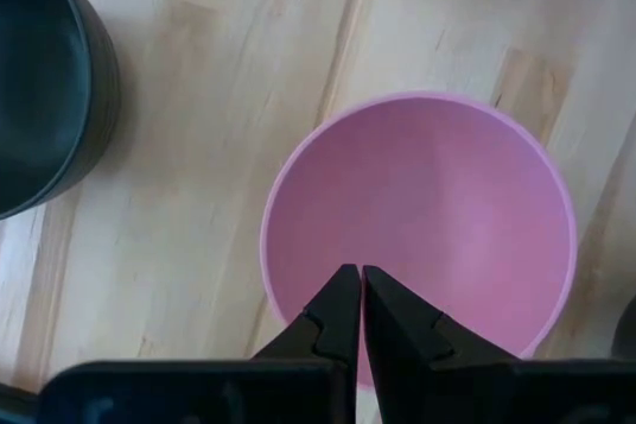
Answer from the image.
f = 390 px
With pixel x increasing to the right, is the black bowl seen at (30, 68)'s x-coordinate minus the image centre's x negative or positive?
negative
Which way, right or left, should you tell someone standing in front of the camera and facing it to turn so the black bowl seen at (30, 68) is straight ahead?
right
